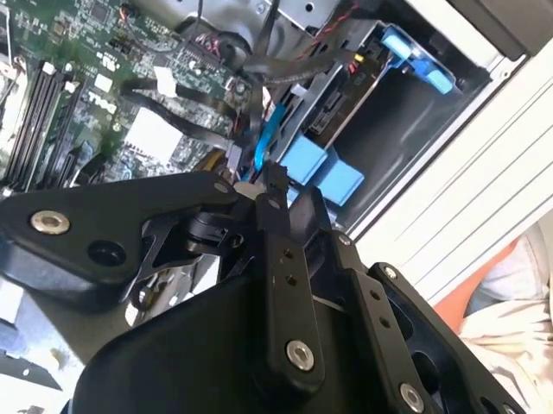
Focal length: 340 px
how far away is point (444, 24) from the camera in this shot
Use m. Answer: 0.164 metres
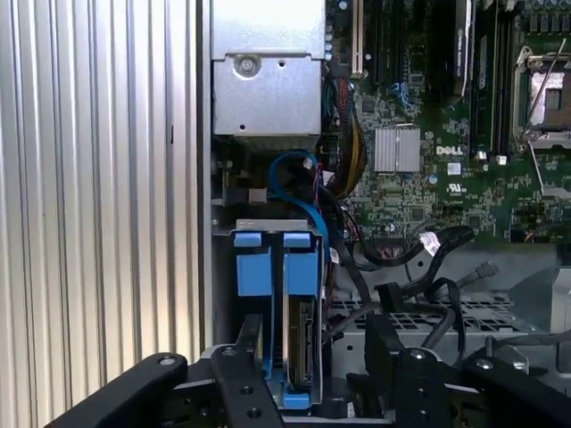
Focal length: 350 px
how far away is point (485, 80) from the camera in this shot
Use m. Answer: 0.320 metres
